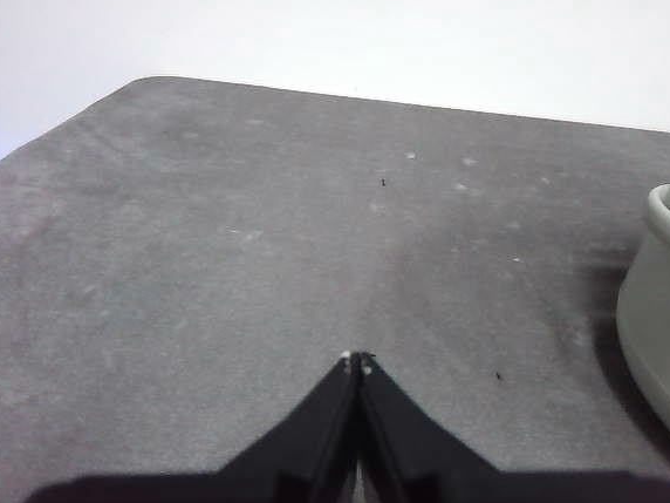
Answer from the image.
Prompt: What's the distance from my viewpoint to pixel (348, 62)?
Response: approx. 73 cm

Prompt: What's the camera's distance to pixel (483, 433)?
Response: approx. 27 cm

Prompt: Which object, pixel (135, 39) or pixel (395, 189), has more distance to the camera?
Response: pixel (135, 39)

Prompt: Pixel (180, 237) vs pixel (107, 5), which is nearer the lens?
Response: pixel (180, 237)

Prompt: please estimate depth for pixel (335, 265)
Response: approx. 38 cm

Prompt: How long would a straight line from pixel (135, 39) to pixel (180, 237) be?
Response: approx. 46 cm

